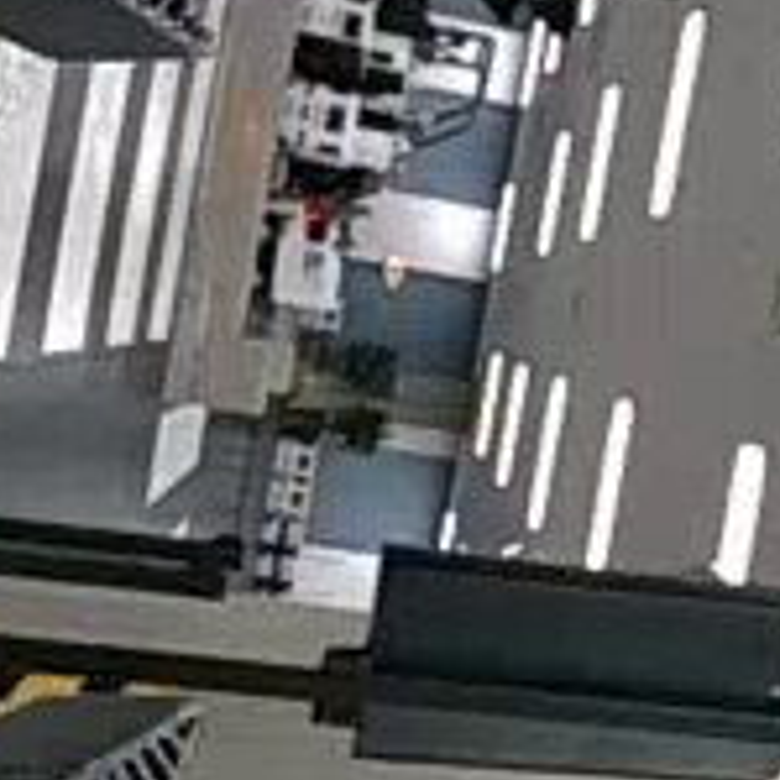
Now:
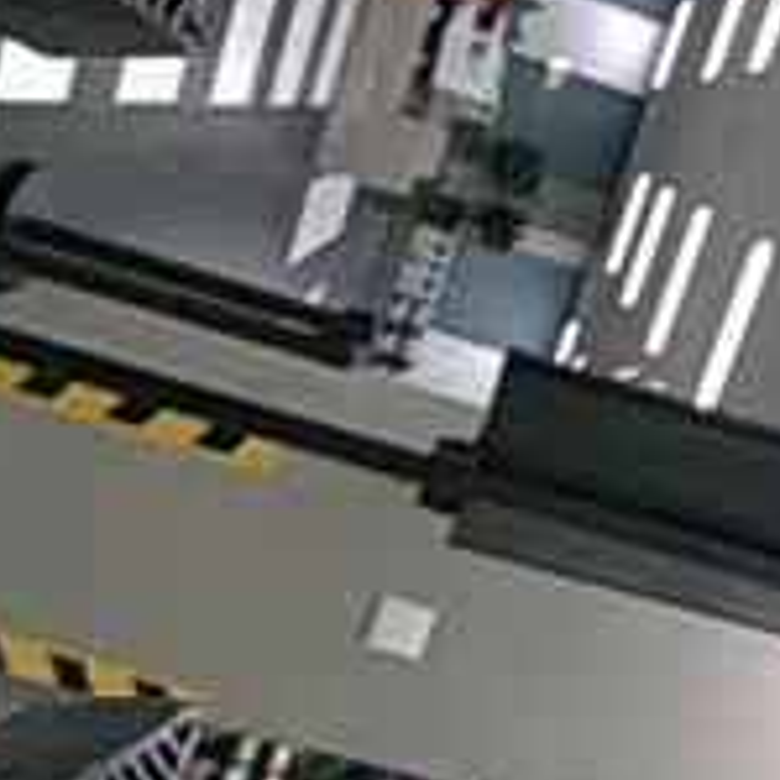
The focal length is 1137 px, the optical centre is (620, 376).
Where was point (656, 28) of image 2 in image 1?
[486, 214]
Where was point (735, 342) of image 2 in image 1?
[612, 502]
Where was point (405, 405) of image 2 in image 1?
[288, 623]
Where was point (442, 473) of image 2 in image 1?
[334, 684]
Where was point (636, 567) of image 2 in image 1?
[547, 744]
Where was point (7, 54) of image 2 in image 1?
out of view
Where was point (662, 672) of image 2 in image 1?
out of view
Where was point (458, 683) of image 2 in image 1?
out of view
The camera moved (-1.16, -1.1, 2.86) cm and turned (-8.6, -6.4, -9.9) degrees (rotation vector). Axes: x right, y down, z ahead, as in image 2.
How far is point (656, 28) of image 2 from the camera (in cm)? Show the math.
Same point in image 1: (486, 214)
Lens distortion: small
Corrected for the turn = (486, 214) rotated by (8.6, 6.4, 9.9) degrees = (656, 26)
Disparity in y = 26 - 28 = -2 px, too small to triangulate
Estimated depth ≈ 1022.6 cm
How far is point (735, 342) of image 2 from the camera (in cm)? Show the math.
Same point in image 1: (612, 502)
Lens distortion: small
Corrected for the turn = (612, 502) rotated by (8.6, 6.4, 9.9) degrees = (732, 339)
Disparity in x = 732 - 735 = -3 px, too small to triangulate
Estimated depth ≈ 658.3 cm
